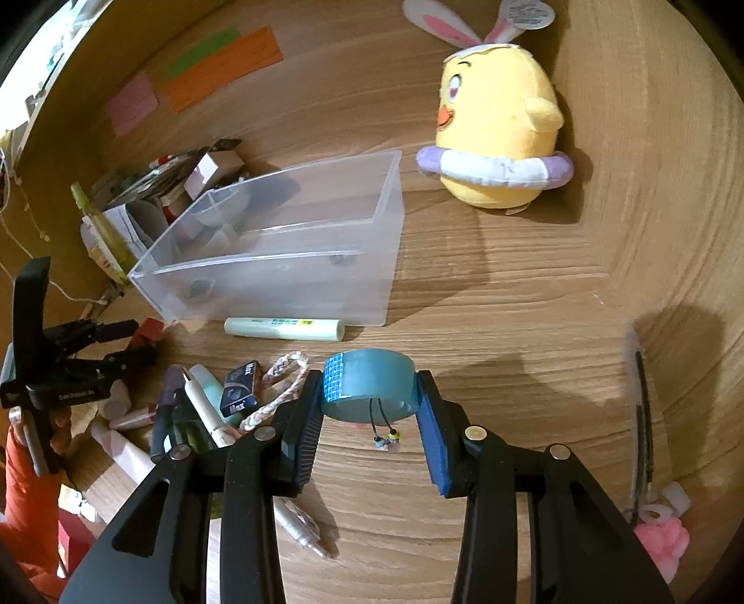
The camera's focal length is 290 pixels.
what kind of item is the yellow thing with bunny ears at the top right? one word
plush

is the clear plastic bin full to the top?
no

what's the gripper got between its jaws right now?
a roll of blue tape

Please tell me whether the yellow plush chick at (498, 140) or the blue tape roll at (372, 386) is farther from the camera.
The more distant is the yellow plush chick.

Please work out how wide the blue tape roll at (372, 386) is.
Something like 0.036 m.

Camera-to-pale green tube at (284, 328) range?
I'd say 0.206 m.

